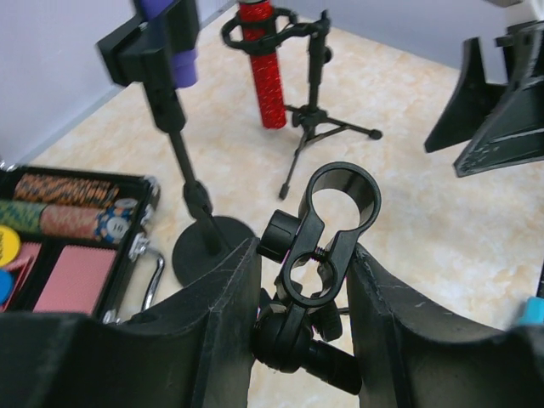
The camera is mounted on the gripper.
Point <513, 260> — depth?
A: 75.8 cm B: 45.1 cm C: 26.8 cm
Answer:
B
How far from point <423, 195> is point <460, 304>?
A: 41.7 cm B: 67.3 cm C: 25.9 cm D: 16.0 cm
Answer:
D
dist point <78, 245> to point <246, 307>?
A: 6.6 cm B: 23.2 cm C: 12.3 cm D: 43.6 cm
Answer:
D
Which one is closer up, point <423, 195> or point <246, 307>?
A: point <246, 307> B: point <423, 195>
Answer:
A
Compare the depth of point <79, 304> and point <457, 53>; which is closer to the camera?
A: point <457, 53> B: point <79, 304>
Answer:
B
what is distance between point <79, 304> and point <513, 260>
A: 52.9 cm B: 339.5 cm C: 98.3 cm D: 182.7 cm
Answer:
A
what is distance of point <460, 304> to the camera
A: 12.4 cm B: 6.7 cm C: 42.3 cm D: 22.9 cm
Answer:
C
